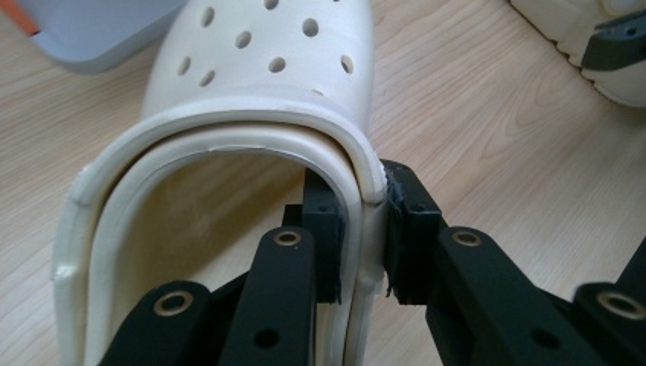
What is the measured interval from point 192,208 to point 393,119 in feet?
0.472

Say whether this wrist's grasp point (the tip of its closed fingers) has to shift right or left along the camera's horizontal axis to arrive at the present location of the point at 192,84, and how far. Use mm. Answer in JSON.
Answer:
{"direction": "left", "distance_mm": 50}

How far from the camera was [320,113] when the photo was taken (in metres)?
0.082

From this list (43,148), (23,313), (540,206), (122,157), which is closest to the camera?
(122,157)

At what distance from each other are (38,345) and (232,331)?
17.1cm

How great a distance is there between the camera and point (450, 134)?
23.8 centimetres

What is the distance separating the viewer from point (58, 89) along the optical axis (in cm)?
19.0

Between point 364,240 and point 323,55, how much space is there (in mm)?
65

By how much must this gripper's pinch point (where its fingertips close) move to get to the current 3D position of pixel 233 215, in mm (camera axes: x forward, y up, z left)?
(72, -16, 59)

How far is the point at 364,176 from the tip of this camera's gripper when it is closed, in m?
0.025

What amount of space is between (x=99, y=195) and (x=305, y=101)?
5.5 cm

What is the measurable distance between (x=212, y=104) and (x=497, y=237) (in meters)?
0.214

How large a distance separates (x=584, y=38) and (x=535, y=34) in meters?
0.036

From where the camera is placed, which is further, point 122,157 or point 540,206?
point 540,206

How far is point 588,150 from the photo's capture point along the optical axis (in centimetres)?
26.3

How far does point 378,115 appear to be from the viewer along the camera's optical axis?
230mm

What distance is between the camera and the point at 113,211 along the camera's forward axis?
8.0cm

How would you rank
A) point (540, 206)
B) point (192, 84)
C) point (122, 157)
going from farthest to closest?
point (540, 206) → point (192, 84) → point (122, 157)

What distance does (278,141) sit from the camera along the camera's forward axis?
7.9 cm

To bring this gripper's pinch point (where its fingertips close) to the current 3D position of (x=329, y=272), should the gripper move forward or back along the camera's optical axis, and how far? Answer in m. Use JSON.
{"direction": "back", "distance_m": 0.032}

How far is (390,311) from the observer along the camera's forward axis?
0.643ft

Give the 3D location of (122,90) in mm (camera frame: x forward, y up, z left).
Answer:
(198, 56, 121)

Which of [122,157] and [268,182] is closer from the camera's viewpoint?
[122,157]

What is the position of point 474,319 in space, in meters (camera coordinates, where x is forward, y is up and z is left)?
(0.056, -0.023, -0.026)

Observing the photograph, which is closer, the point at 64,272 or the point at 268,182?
the point at 64,272

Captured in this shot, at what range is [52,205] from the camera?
0.174 metres

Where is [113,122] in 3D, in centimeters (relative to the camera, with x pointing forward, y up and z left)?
(19.2, 3.5, 12.2)
